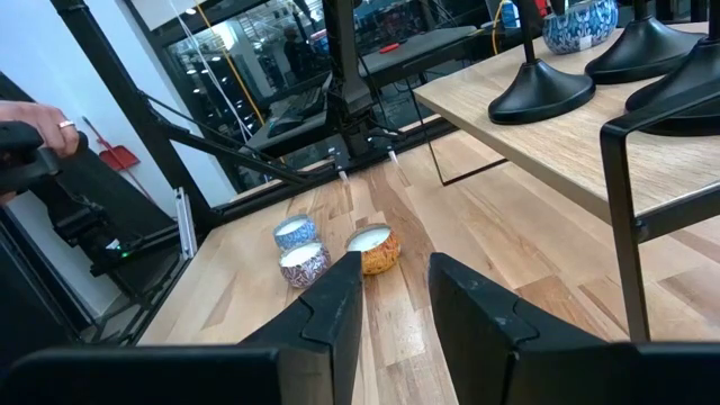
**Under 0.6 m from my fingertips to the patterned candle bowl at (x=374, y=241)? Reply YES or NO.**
YES

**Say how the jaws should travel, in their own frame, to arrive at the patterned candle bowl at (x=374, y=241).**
0.004 m left / 0.128 m down / 0.274 m forward

